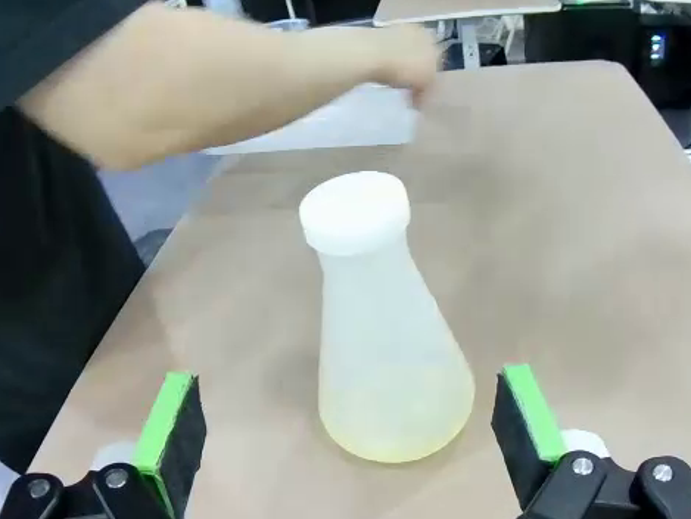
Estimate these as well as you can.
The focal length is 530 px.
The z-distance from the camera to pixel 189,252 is 56.1 centimeters.
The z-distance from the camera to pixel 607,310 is 37.9 centimeters.
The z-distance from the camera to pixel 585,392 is 32.9 centimeters.
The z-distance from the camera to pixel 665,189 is 47.4 centimeters.
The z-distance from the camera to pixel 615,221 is 45.4 centimeters.
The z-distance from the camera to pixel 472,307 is 41.4 centimeters.
